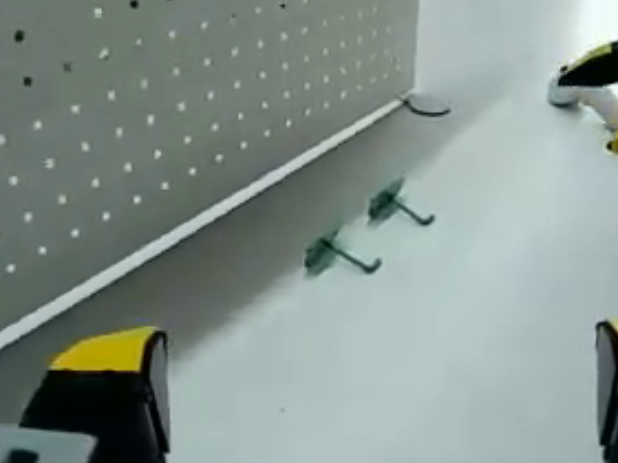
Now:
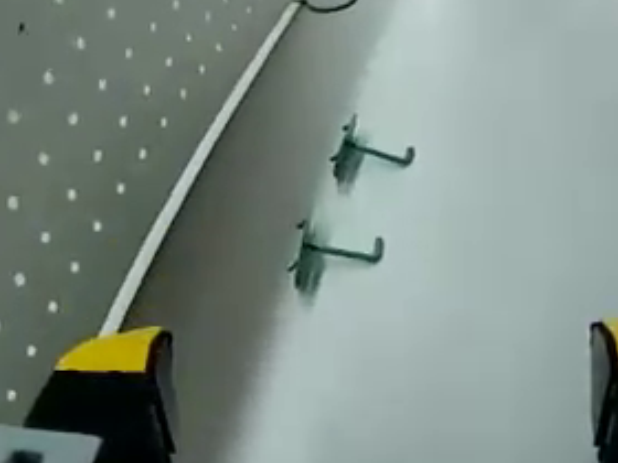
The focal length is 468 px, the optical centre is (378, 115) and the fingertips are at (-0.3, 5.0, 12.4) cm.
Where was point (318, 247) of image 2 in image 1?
[335, 248]
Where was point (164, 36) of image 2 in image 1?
[269, 84]
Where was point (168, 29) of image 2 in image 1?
[274, 81]
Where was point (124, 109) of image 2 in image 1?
[219, 120]
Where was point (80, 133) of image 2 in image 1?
[183, 117]
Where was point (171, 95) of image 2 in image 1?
[257, 129]
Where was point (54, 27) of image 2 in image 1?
[191, 44]
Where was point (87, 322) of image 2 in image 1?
[132, 238]
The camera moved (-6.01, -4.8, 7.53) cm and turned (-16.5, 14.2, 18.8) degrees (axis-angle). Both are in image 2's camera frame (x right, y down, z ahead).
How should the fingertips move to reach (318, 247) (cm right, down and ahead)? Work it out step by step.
In image 1: (335, 248)
Lens distortion: small
Corrected for the turn = (335, 248) rotated by (16.5, -14.2, -18.8) degrees = (243, 140)
Shift in y = 140 - 247 = -107 px
Pixels from centre = 140 - 115 = 25 px
Depth = (focal length · move down - pixels from centre · move ahead) / shift = (468 · (-4.8) - 25 · 7.53) / (-107) = (-2246.4 - 188.25) / (-107) = -2434.65 / (-107) = 22.8 cm
Right of the camera ≈ -3.0 cm
Down from the camera ≈ 6.7 cm
From the fingertips = (right, down, depth) - fingertips = (-3.0, 6.7, 22.8) - (-0.3, 5.0, 12.4) = (-2.7, 1.7, 10.4) cm
If I closed now, would that point be between the fingertips? no
